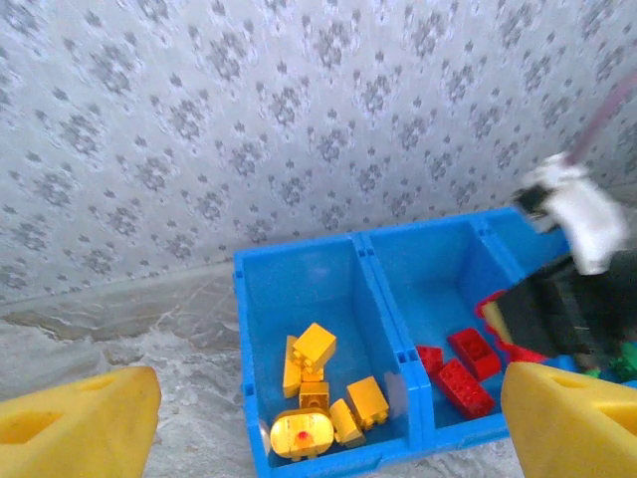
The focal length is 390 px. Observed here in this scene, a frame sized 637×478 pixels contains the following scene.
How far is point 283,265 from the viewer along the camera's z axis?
475 millimetres

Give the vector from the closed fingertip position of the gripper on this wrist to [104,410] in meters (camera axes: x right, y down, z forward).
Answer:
(-0.042, -0.003, -0.020)

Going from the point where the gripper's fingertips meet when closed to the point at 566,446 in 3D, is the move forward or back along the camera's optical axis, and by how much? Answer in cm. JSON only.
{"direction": "back", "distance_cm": 2.4}

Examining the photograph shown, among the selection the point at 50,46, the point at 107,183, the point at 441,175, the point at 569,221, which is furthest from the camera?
the point at 441,175

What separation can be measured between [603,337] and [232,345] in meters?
0.398

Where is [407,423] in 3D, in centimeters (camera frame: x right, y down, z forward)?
(7.7, 16.9, 35.7)

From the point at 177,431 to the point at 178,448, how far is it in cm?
1.8

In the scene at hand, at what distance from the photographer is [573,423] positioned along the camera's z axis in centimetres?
6.7

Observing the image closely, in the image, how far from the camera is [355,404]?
0.411 metres

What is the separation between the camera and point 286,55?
429 millimetres

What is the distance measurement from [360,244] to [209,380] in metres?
0.244

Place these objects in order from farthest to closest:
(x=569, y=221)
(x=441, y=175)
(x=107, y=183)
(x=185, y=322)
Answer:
(x=441, y=175) > (x=185, y=322) > (x=107, y=183) > (x=569, y=221)

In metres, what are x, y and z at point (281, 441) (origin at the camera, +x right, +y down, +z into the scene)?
(-0.041, 0.198, 0.381)

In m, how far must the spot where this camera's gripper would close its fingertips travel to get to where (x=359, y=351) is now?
0.408

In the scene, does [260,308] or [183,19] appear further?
[260,308]

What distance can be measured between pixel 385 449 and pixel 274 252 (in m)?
0.236

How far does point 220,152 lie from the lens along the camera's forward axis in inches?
19.29

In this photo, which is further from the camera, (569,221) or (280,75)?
(280,75)

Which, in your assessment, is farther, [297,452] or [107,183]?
[107,183]

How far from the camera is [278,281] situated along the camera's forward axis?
1.611 ft

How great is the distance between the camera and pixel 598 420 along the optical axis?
0.063m

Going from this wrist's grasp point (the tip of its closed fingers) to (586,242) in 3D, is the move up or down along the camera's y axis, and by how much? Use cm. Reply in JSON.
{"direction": "up", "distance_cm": 3.3}

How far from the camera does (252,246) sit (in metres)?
0.614

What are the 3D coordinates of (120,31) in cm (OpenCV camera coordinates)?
(-19.6, -20.2, 37.5)

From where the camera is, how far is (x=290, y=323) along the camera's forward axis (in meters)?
0.514

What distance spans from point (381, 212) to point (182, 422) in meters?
0.407

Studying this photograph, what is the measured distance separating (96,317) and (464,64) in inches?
23.30
